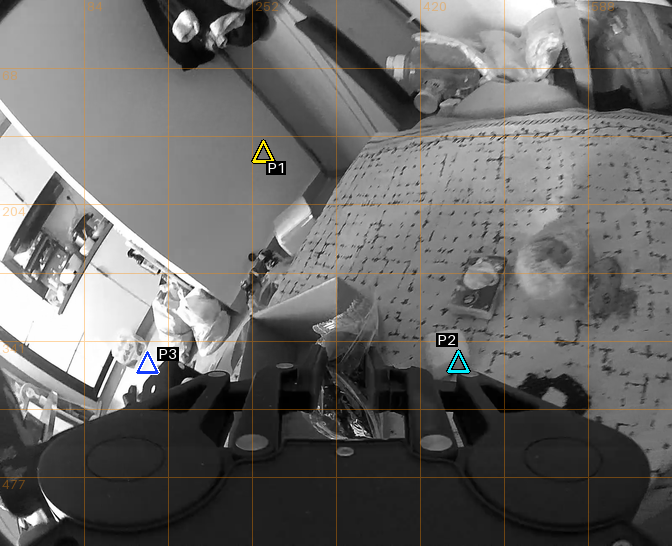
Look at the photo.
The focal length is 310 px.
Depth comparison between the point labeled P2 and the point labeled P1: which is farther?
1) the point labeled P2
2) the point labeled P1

2

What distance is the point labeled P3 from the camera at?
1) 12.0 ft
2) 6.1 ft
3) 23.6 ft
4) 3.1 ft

2

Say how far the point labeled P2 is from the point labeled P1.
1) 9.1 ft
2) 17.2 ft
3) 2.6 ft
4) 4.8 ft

4

